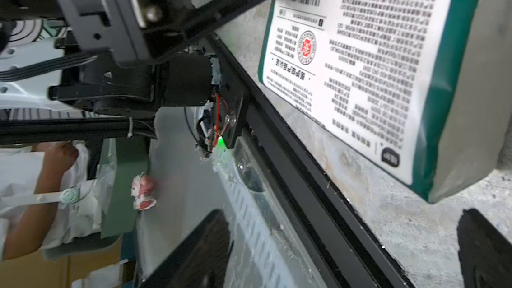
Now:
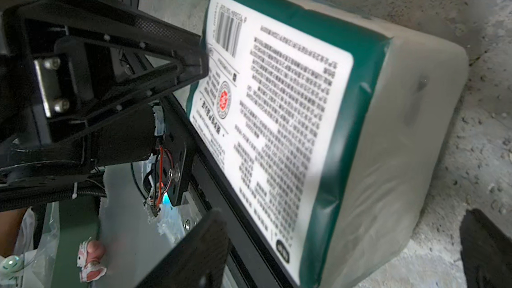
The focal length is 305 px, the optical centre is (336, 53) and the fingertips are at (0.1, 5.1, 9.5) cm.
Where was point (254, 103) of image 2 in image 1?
[348, 36]
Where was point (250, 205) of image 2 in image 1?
[347, 130]
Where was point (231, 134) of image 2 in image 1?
[319, 74]
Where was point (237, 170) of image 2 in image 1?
[329, 103]
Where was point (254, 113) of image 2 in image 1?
[348, 45]
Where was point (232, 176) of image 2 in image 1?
[323, 111]
